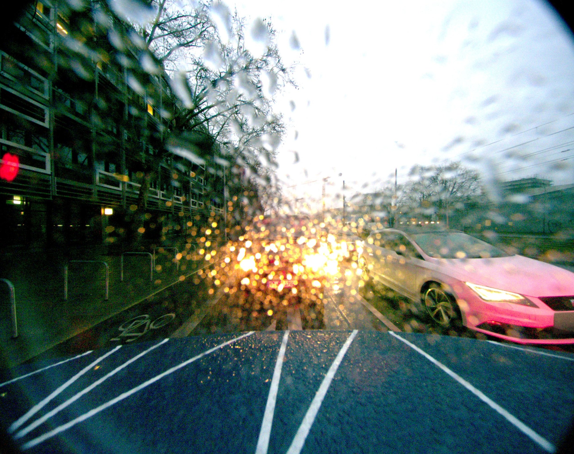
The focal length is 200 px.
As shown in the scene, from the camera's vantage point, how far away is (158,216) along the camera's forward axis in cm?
2327

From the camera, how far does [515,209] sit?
36387mm

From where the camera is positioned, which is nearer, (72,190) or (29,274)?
(29,274)

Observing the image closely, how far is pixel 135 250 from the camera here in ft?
36.9

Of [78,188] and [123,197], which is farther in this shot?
[123,197]

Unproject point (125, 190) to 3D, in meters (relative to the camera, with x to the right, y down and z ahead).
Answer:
(-13.18, -3.16, 16.36)

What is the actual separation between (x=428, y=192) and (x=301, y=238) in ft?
251

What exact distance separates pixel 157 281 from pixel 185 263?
3.17 metres

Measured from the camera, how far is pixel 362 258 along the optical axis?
554cm

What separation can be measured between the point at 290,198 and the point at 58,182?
5407cm

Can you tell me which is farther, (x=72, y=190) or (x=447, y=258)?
(x=72, y=190)

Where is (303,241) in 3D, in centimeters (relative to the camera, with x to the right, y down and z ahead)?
(44, 34, 565)

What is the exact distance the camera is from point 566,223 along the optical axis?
96.8ft

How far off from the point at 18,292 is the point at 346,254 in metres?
10.8

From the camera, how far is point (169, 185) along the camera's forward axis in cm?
2527

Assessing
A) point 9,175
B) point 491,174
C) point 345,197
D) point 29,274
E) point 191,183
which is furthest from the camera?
point 491,174

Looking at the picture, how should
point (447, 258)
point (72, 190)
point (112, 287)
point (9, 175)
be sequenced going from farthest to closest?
point (72, 190) > point (9, 175) > point (112, 287) > point (447, 258)

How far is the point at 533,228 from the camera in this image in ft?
111

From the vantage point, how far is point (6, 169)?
9238 millimetres

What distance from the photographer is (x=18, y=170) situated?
384 inches

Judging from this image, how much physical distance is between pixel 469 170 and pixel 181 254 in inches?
3315

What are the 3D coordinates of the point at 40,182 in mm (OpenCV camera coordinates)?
(-13518, -2518, 11014)

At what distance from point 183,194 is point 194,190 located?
162cm
